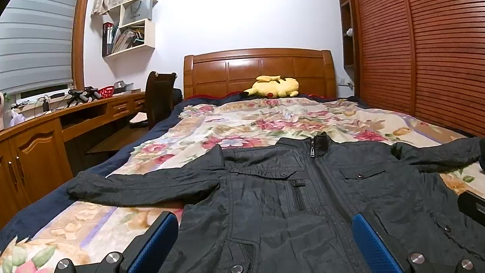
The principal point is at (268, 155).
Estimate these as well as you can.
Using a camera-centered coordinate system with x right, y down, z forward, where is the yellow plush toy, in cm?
[6.2, -54.3, 158.2]
